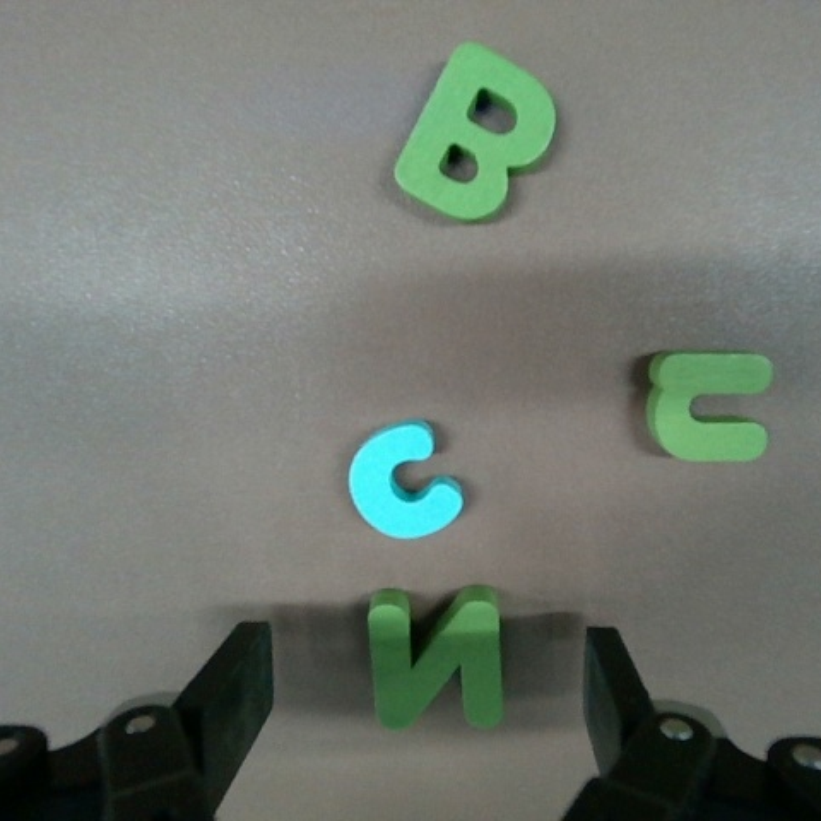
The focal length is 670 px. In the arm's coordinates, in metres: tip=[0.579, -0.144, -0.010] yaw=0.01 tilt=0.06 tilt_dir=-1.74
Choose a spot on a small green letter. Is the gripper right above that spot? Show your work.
Small green letter: at (447, 132)
Where the gripper would land: (427, 668)
Error right in the image ≈ 0.008 m
Error up in the image ≈ 0.122 m
Image right, in the arm's axes = (cos(yaw), sin(yaw)) = (cos(0.01), sin(0.01)) = (1.000, 0.010)
Image up, in the arm's axes = (-sin(yaw), cos(yaw)) = (-0.010, 1.000)
Move = error right × image right + error up × image up = 0.008 × (1.000, 0.010) + 0.122 × (-0.010, 1.000) = (0.007, 0.122) m
Goal = tip + move = (0.579, -0.144) + (0.007, 0.122) = (0.586, -0.022) m
Distance to move = √(0.007² + 0.122²) = 0.122 m
Lined up (within 0.02 m)? 0.122 ≥ 0.02, so no
